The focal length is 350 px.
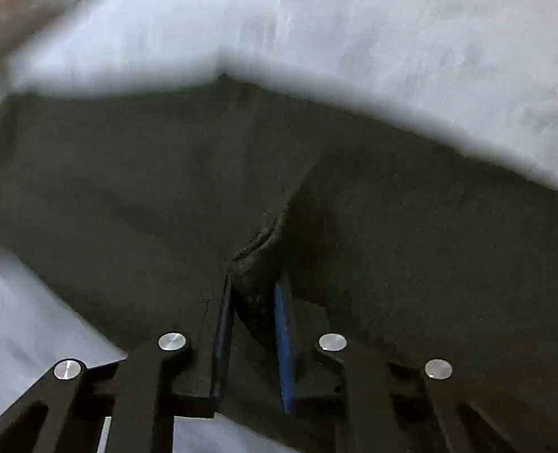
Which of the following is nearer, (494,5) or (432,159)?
(432,159)

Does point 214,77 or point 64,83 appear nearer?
point 214,77

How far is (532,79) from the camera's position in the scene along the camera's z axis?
0.241m

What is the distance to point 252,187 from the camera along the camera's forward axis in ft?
0.699

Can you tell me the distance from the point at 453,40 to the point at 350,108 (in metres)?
0.168

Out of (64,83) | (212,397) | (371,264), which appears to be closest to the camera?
(212,397)

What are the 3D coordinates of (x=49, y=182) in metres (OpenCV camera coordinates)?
(-0.195, -0.033, 0.247)

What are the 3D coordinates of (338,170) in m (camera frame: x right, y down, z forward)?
(0.036, -0.034, 0.208)

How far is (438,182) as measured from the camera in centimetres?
19.6

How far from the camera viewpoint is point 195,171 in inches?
9.00

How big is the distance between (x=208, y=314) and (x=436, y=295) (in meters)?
0.117

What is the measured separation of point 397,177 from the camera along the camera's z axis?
20.1cm

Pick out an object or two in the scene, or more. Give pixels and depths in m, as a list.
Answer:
- pants (422, 225): 0.181 m

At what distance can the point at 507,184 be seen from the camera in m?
0.189

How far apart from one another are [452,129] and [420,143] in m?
0.038

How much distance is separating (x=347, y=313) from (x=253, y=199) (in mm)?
90

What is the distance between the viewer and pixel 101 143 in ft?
0.873

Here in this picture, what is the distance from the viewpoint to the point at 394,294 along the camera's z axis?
0.162 m
